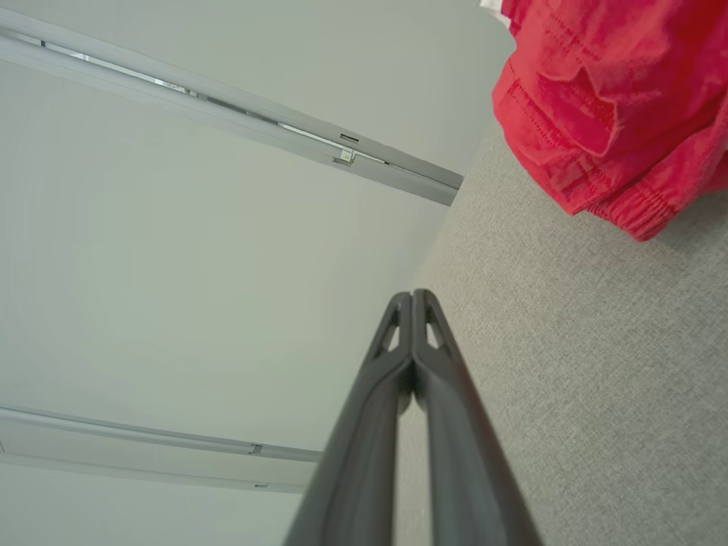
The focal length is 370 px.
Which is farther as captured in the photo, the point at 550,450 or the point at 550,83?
the point at 550,450

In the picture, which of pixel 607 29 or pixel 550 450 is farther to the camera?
pixel 550 450

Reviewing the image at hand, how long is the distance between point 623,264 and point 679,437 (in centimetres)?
7.4

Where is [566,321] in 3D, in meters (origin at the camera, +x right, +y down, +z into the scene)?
(0.106, 0.025, 0.187)

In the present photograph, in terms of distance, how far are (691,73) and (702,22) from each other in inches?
0.57

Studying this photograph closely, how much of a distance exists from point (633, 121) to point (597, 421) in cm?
12.6

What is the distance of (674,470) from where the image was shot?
12.4cm

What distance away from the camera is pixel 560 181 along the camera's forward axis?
14.8 cm

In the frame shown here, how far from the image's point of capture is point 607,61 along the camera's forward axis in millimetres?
112

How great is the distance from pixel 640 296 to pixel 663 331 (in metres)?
0.018

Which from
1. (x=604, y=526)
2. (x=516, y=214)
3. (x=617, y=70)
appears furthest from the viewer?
(x=516, y=214)

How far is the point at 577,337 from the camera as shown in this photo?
0.583 ft

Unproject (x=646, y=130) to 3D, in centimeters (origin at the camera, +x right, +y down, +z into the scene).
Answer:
(9.5, -4.8, 11.6)

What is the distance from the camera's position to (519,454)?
0.650ft

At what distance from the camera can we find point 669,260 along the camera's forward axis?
5.46 inches

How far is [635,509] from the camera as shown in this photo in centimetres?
13.6

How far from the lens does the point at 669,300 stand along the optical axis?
136 mm

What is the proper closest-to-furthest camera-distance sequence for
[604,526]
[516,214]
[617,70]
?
1. [617,70]
2. [604,526]
3. [516,214]

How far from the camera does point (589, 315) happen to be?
0.173 meters

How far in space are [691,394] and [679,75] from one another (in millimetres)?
110

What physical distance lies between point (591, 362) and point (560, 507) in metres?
0.071

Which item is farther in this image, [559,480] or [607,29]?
[559,480]

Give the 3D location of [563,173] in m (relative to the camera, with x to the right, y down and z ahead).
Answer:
(0.081, -0.041, 0.145)
